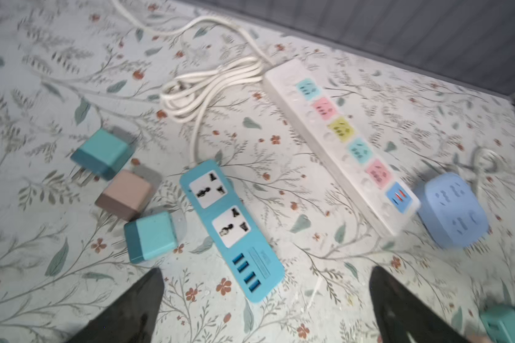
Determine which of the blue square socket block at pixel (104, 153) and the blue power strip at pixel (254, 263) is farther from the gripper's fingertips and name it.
the blue square socket block

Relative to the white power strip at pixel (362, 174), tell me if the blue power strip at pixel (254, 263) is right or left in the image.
left

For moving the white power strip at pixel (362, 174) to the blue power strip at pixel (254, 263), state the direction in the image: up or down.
down

